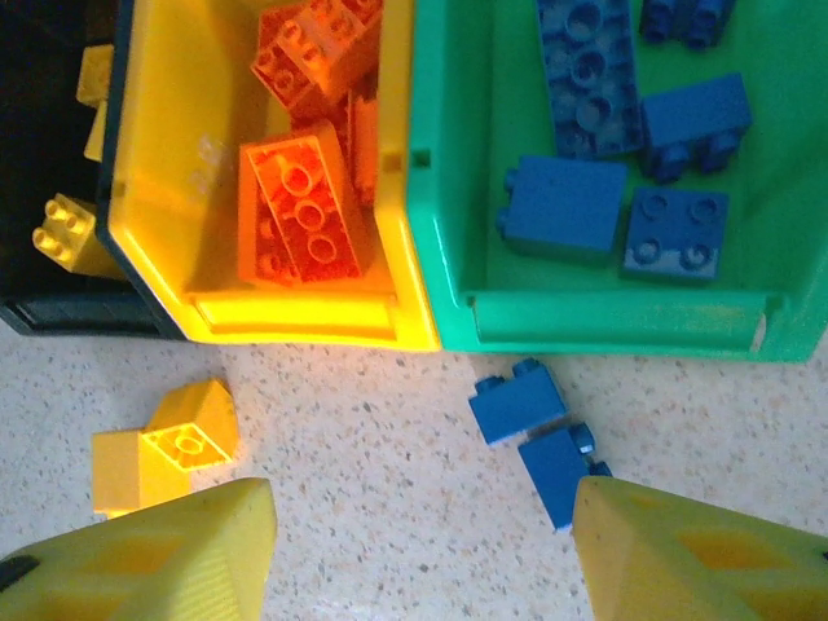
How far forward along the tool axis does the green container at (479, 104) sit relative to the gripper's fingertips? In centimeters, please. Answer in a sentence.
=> Looking down the gripper's axis, the fingertips are behind the green container at (479, 104) by 15.0 cm.
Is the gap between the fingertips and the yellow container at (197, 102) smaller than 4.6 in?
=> no
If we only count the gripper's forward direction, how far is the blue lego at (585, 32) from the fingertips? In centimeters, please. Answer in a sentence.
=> Along where the gripper points, the separation between its tips and the blue lego at (585, 32) is 14.0 cm.
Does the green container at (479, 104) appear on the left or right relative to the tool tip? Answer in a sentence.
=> To center on the green container at (479, 104), the arm must translate right.
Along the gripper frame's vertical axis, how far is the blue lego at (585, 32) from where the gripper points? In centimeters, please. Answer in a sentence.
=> The up/down offset of the blue lego at (585, 32) from the tool axis, in the gripper frame, is 8.4 cm up.
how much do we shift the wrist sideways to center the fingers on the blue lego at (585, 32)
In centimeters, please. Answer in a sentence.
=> The side offset from the fingertips to the blue lego at (585, 32) works out to 5.9 cm right.
